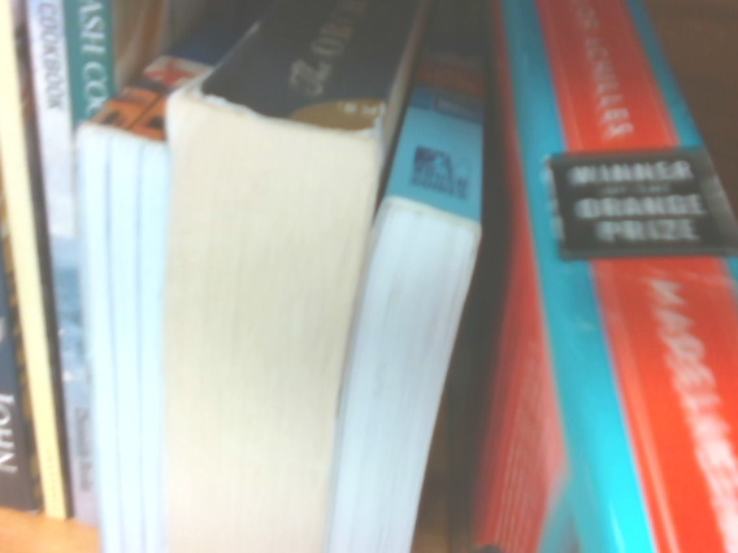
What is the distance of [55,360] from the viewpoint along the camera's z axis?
179 mm

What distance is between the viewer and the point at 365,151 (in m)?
0.12

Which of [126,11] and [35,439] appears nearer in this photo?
[126,11]

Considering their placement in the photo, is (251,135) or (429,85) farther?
(429,85)

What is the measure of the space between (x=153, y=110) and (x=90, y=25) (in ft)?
0.07

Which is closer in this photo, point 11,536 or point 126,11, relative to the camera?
point 126,11

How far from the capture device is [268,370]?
14.1 centimetres

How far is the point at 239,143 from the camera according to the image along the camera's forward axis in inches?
4.65

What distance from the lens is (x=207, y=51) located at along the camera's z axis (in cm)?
15.8

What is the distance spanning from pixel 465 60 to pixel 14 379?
0.424 ft

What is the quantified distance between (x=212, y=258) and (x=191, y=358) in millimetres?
22

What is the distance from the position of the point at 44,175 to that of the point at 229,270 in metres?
0.05

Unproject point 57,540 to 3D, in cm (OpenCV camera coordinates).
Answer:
(-8.0, 6.8, 20.4)

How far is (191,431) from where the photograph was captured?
151 millimetres

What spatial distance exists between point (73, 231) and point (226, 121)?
2.30 inches

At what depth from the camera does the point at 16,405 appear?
0.19 meters

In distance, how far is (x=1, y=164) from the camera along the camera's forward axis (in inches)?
6.00

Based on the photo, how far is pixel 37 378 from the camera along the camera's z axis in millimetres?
181

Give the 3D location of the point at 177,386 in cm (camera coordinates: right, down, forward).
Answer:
(-3.5, 2.0, 14.6)

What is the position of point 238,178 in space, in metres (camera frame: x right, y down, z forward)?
(-0.020, -0.015, 0.121)
